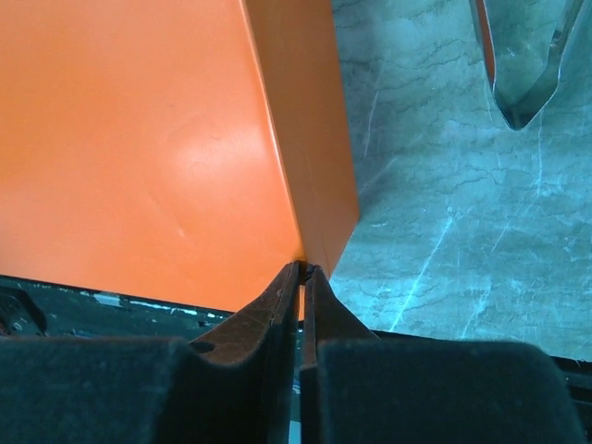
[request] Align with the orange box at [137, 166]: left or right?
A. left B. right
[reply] A
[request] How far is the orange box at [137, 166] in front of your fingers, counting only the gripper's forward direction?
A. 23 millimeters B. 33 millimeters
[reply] B
